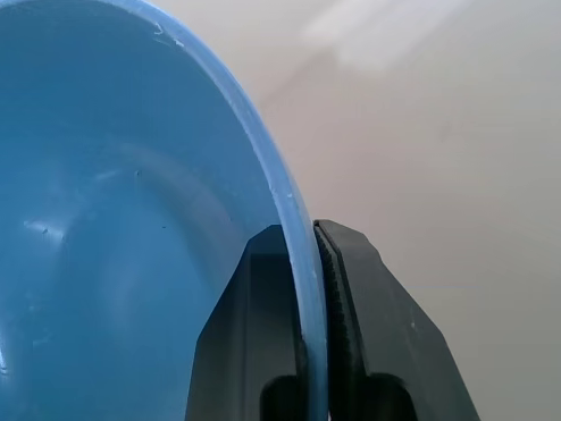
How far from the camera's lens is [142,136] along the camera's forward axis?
0.404ft

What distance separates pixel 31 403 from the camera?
139 mm

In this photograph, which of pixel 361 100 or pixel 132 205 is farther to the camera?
pixel 361 100

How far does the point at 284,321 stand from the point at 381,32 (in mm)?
230

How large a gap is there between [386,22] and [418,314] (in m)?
0.230

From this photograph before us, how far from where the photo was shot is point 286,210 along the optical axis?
6.9 cm

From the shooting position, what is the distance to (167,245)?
0.419ft

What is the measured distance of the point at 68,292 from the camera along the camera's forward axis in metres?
0.139

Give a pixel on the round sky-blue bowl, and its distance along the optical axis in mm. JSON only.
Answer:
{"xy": [68, 266], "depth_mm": 139}

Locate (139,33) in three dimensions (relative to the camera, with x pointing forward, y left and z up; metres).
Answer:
(0.084, 0.027, 0.034)

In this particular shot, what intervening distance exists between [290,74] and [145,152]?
0.502ft

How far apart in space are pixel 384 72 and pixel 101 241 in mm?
167

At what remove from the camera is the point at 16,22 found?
0.097 m

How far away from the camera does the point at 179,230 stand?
0.125 meters

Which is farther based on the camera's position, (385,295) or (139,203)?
(139,203)

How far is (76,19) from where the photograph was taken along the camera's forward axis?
9.0 centimetres

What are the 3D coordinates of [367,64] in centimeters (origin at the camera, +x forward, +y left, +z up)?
(24.1, -4.7, 7.9)
